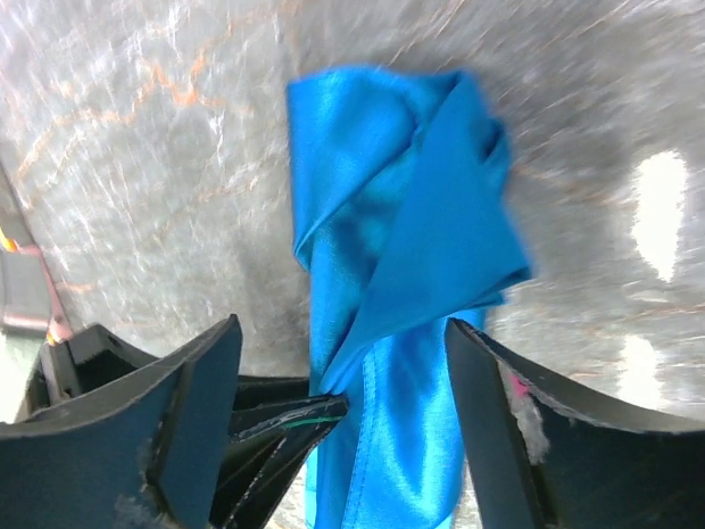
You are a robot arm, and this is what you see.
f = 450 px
How far does the surface at <502, 504> lie from the point of view of this shot?
roughly 99 mm
How far does the surface at <479, 396> lie from the point of view of this shot?
roughly 114 mm
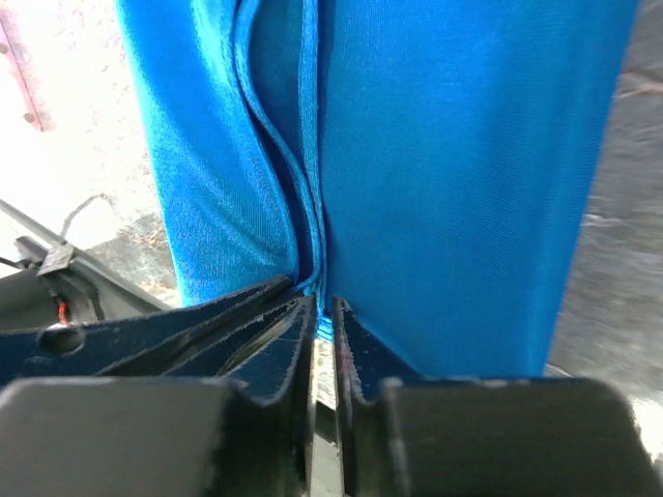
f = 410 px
How far does the surface at <258, 144> lie from the point of view of this shot?
roughly 136 mm
How far does the surface at <400, 54> lie from the point of view of this shot?
roughly 103 mm
